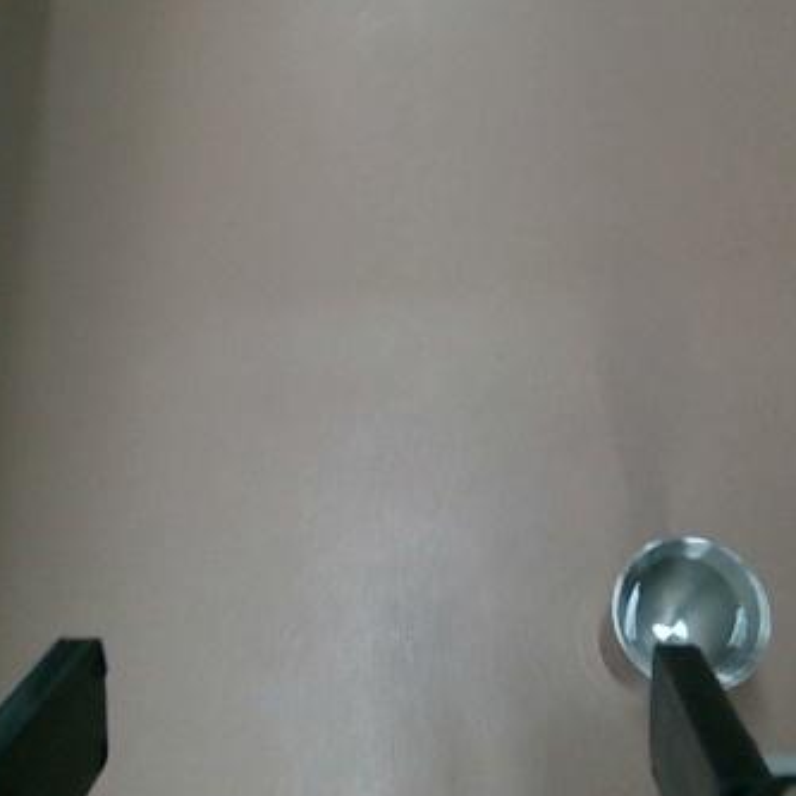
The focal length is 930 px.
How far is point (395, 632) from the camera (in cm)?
40.3
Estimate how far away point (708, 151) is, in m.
0.488
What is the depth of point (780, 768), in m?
0.369
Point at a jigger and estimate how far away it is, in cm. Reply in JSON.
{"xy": [692, 605], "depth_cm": 39.1}
